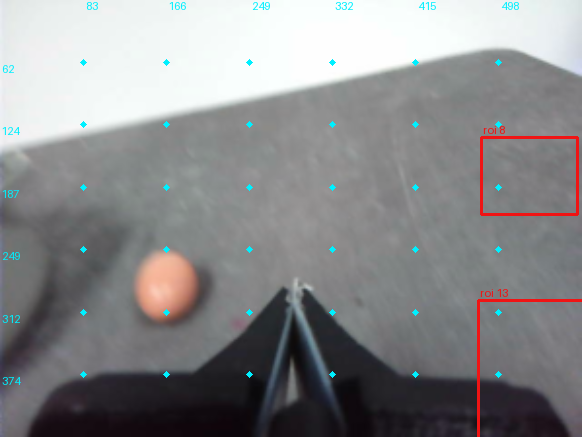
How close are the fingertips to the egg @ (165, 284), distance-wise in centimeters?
About 18.9 centimetres
